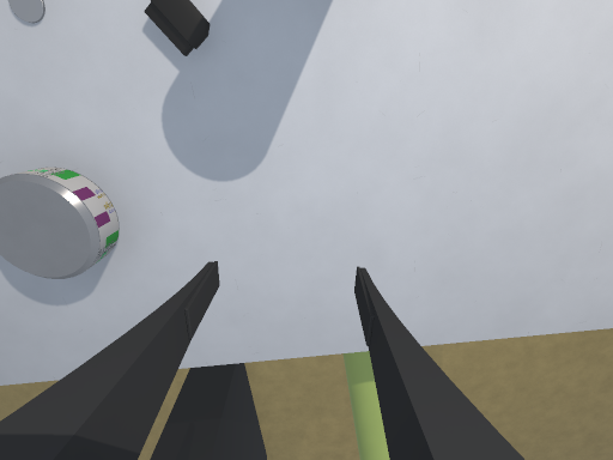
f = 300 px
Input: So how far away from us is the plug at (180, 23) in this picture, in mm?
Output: ~197 mm
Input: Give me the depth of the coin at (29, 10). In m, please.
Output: ~0.201 m
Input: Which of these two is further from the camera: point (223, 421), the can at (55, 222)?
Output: point (223, 421)
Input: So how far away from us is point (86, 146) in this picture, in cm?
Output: ~23.6 cm
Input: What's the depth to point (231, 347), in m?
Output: ~0.310 m
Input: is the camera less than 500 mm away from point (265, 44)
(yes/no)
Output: yes
